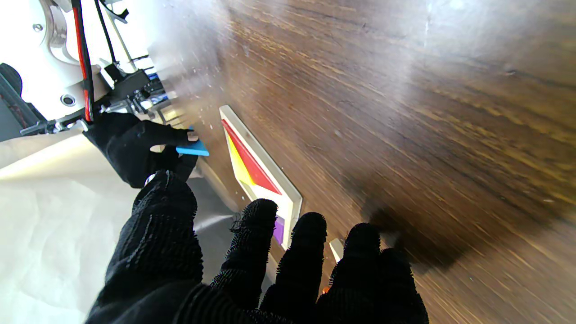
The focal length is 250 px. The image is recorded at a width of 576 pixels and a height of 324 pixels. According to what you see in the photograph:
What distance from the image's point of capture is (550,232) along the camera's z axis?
80 millimetres

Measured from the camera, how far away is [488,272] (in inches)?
4.19

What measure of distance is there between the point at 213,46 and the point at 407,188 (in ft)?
0.83

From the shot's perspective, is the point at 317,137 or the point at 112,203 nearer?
the point at 317,137

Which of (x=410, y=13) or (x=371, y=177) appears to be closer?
(x=410, y=13)

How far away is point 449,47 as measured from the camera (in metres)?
0.08

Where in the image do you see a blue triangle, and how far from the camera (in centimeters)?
[192, 149], 32.9 centimeters

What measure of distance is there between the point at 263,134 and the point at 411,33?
7.28 inches

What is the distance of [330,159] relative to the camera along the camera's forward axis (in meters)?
0.17

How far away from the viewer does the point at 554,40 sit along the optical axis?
2.38 inches

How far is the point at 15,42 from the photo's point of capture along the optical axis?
0.686ft

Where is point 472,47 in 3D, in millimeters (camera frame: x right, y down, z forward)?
(60, -39, 76)

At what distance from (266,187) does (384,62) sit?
217mm

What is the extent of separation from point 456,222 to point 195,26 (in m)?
0.33

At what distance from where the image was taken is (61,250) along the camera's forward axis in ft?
2.02

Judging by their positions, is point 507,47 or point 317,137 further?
point 317,137

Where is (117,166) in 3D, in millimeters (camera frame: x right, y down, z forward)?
(-200, -6, 298)

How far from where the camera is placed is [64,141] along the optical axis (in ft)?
2.76
